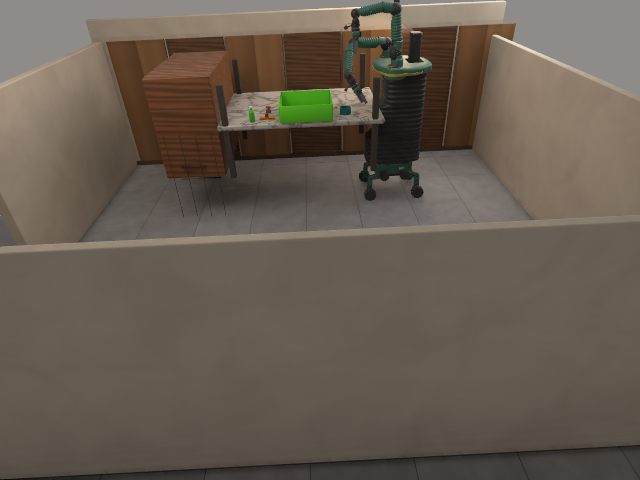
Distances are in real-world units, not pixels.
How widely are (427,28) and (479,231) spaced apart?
375.1cm

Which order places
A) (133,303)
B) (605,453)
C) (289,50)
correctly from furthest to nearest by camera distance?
(289,50) > (605,453) > (133,303)

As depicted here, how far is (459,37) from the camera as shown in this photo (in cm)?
441.4

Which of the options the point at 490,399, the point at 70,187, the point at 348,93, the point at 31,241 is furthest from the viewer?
the point at 348,93

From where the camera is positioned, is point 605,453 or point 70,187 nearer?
point 605,453

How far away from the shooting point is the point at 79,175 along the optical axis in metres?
3.807

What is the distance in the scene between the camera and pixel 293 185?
449.3cm

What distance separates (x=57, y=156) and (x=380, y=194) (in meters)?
2.867

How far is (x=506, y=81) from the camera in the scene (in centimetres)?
413.8

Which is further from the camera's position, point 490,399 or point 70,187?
point 70,187

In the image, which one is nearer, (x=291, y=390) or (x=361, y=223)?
(x=291, y=390)

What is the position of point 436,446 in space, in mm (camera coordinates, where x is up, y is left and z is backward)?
(-971, -548, -2005)

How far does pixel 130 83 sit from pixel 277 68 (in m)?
1.580

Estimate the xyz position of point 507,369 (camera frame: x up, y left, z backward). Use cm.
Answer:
(-51.8, -75.0, -170.7)

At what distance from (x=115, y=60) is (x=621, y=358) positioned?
16.037ft

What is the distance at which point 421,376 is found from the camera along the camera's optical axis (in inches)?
67.46

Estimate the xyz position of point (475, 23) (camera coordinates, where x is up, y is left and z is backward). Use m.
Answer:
(2.214, -1.590, -4.363)

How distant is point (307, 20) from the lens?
4.295 metres

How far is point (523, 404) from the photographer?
1.843 m

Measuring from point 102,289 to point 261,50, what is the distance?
12.101ft

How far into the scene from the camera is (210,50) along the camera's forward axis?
4.401 metres

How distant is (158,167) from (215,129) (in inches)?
71.51

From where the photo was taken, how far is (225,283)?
4.624 ft
